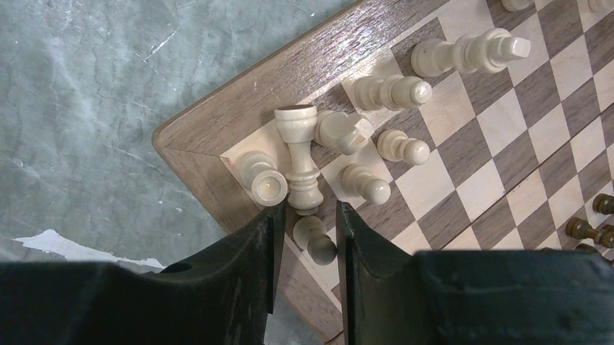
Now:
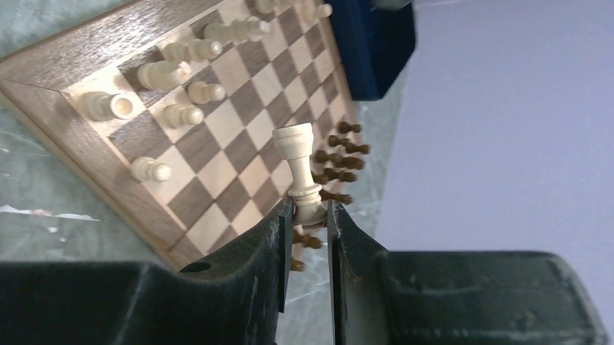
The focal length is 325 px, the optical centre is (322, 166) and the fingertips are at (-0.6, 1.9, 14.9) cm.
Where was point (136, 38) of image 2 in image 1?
[317, 76]
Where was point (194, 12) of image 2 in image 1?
[401, 27]
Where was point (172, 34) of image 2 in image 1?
[365, 64]
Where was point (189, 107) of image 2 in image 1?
[371, 175]
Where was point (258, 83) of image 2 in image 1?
[488, 121]
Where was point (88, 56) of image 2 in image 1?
[255, 107]
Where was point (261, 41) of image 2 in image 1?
[504, 68]
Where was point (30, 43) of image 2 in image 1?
[200, 98]
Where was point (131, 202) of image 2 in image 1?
[287, 285]
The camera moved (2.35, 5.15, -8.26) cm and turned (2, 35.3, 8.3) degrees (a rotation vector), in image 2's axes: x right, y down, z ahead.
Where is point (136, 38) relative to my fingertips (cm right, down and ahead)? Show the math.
Same point in image 1: (317, 76)
Lens distortion: small
With the camera's turn undone = (317, 76) rotated by (-2, -35.3, -8.3) degrees = (69, 87)
Parallax in x = 69 − 136 = -67 px
Pixels from centre = 69 − 322 = -253 px
Depth = (focal length × move right − pixels from centre × move ahead) / parallax = (325 × 2.35 − (-253) × (-8.26)) / (-67) = (763.75 − 2089.78) / (-67) = -1326.03 / (-67) = 19.8 cm
Right of the camera ≈ -11.4 cm
Down from the camera ≈ -8.0 cm
From the fingertips = (right, down, depth) − fingertips = (-11.4, -8.0, 19.8) − (-0.6, 1.9, 14.9) = (-10.8, -9.9, 4.9) cm
Is that point where the fingertips would close? no
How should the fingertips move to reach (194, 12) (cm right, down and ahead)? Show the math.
Same point in image 1: (401, 27)
Lens distortion: small
With the camera's turn undone = (401, 27) rotated by (-2, -35.3, -8.3) degrees = (172, 37)
Parallax in y = 37 − 12 = 25 px
Pixels from centre = 37 − 166 = -129 px
Depth = (focal length × move down − pixels from centre × move ahead) / parallax = (325 × 5.15 − (-129) × (-8.26)) / 25 = (1673.75 − 1065.54) / 25 = 608.21 / 25 = 24.3 cm
Right of the camera ≈ -9.7 cm
Down from the camera ≈ -11.7 cm
From the fingertips = (right, down, depth) − fingertips = (-9.7, -11.7, 24.3) − (-0.6, 1.9, 14.9) = (-9.1, -13.6, 9.4) cm
Is that point where the fingertips would close? no
